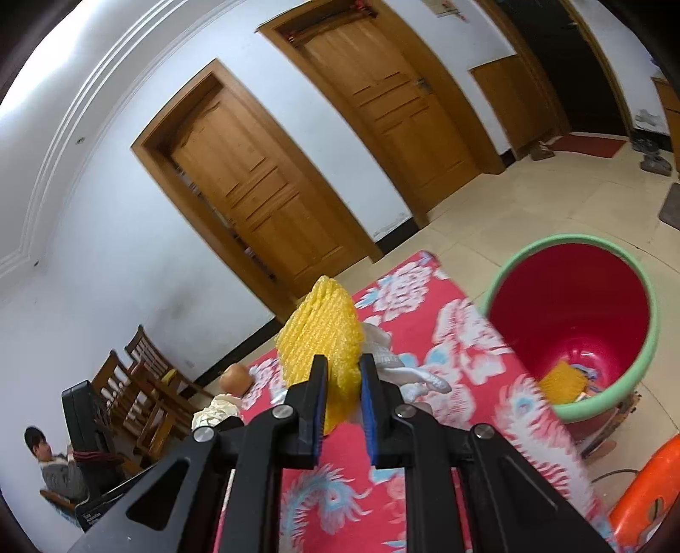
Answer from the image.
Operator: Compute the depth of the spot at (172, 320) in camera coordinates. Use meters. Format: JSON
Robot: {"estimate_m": 2.01}
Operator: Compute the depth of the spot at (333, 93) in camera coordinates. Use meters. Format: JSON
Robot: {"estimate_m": 1.40}
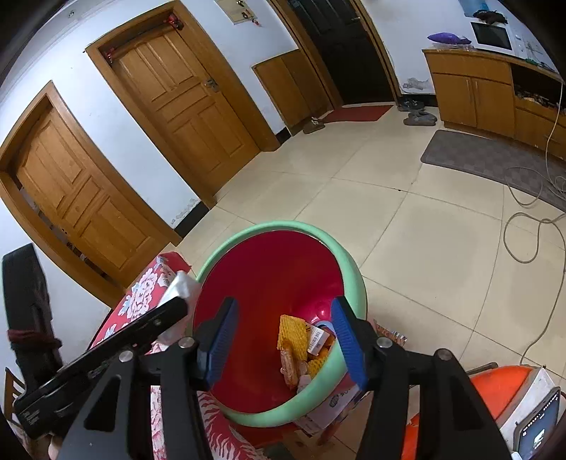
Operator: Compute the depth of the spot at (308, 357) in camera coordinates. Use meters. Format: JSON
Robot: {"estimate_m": 0.34}
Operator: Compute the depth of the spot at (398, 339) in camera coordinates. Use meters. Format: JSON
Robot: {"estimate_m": 0.34}
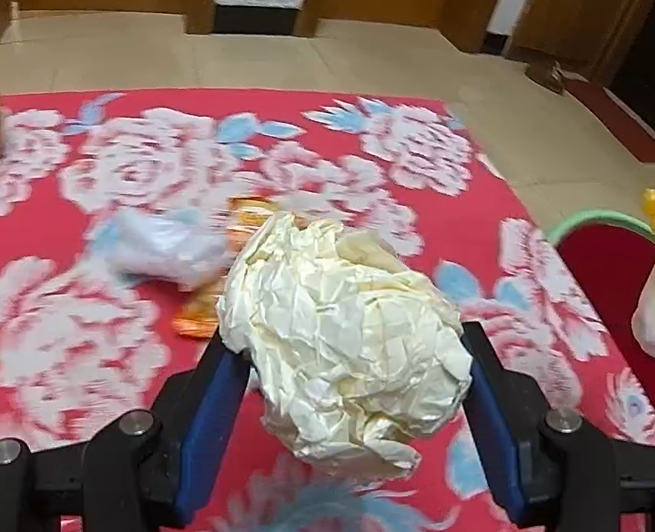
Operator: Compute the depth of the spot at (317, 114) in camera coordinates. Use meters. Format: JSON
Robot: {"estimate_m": 0.41}
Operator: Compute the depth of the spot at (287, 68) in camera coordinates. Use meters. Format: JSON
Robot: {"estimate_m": 1.60}
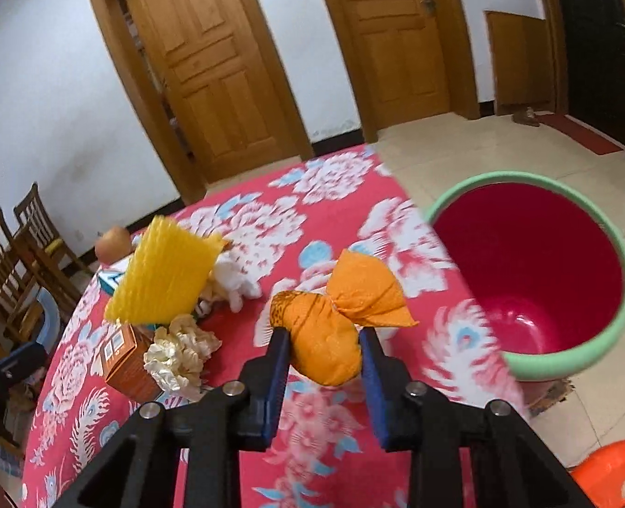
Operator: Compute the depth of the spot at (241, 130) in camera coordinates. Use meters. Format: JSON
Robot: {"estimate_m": 1.90}
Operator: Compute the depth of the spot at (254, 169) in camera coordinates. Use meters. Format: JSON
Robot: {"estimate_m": 2.09}
